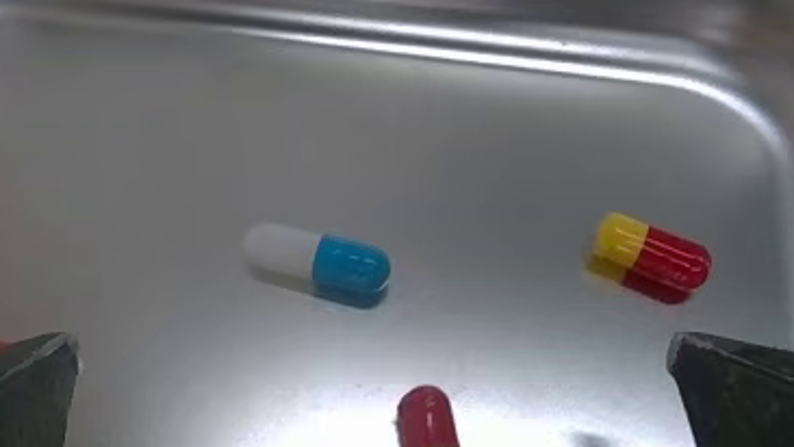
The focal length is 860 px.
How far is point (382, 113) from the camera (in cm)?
15.5
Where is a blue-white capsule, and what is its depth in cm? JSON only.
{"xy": [341, 267], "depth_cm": 13.0}
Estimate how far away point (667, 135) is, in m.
0.146
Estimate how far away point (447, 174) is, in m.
0.149
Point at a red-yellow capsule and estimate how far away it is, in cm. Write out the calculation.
Position in the image: (656, 257)
Endpoints: (596, 239), (703, 281)
Apparent span = √((703 - 596)² + (281 - 239)²) = 115 px
True span ≈ 1.7 cm
Depth = focal length · true span / apparent span = 860 · 1.7 / 115 = 12.7 cm
